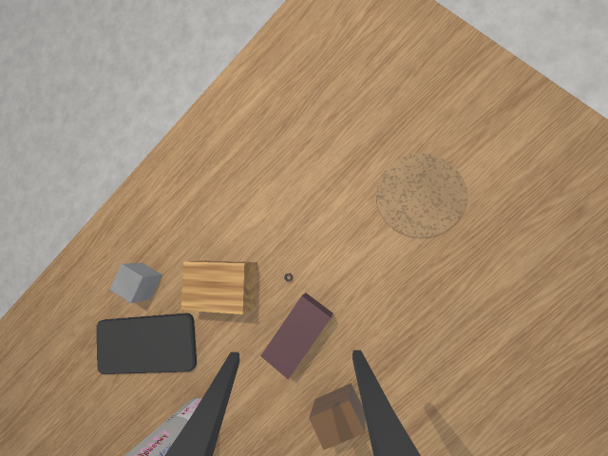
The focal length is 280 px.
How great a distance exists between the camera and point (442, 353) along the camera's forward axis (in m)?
0.31

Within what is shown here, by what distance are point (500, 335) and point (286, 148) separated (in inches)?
13.14

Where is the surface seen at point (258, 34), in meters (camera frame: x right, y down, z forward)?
(-0.064, -0.276, 0.397)

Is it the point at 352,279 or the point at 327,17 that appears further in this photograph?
the point at 327,17

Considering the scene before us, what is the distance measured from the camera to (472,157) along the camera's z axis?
323 mm

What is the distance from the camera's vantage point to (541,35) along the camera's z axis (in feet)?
3.14

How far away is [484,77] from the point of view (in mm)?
328

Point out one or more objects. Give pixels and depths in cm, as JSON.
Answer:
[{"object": "block", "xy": [296, 334], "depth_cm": 32.4}, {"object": "coaster", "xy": [421, 195], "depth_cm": 32.8}, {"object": "can", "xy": [165, 432], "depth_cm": 29.5}, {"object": "phone", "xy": [146, 344], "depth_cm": 38.3}, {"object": "cube", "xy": [135, 282], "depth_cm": 36.0}]

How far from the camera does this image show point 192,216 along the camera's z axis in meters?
0.39

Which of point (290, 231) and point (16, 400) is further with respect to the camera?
point (16, 400)

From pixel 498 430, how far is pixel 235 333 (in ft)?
1.03

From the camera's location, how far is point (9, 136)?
1.45 meters

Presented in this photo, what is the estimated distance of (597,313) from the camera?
286 millimetres

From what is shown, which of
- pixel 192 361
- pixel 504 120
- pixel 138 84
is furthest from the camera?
pixel 138 84

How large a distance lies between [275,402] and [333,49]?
18.21 inches

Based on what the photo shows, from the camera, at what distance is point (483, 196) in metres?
0.32

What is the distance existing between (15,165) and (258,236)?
1.80 meters

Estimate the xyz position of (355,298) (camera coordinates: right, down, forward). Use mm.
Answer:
(63, 86, 338)
